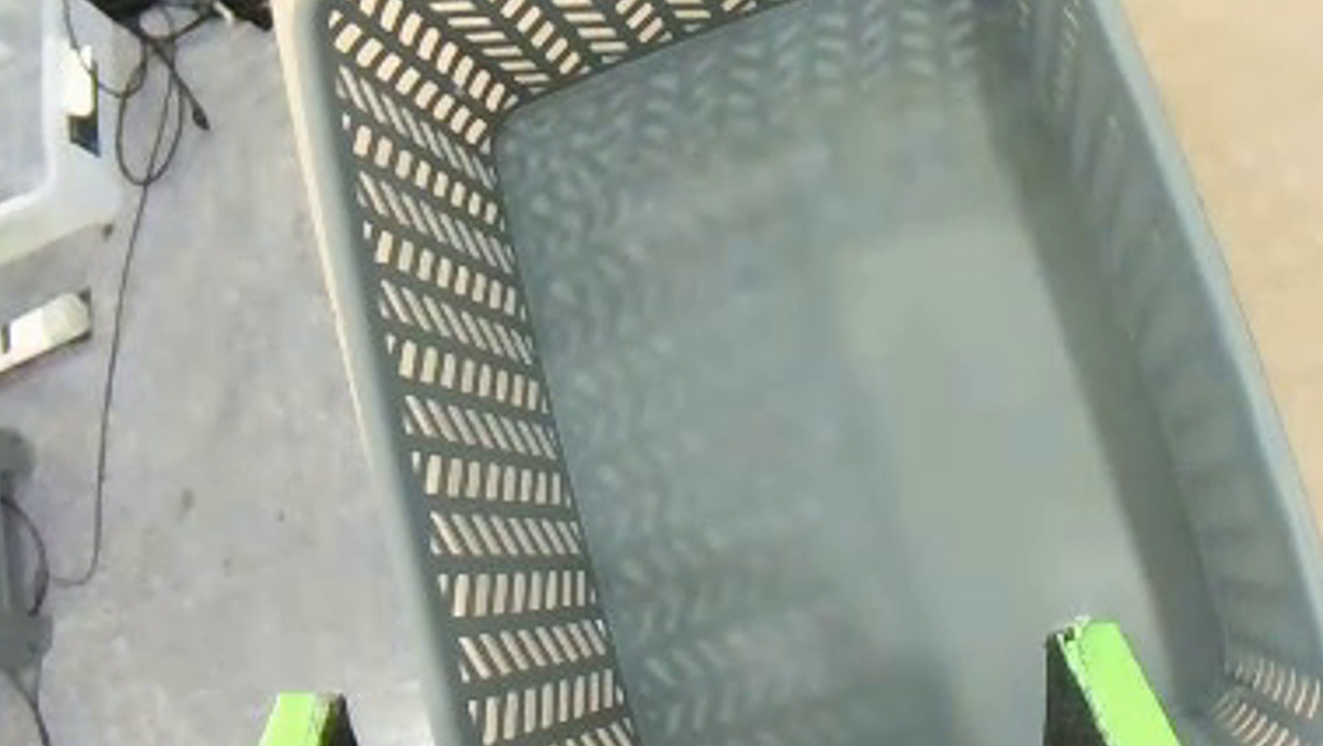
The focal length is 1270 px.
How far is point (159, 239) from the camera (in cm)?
159.4
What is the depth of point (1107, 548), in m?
0.396
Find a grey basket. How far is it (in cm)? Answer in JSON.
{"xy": [421, 337], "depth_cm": 37.3}
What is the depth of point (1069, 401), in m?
0.408
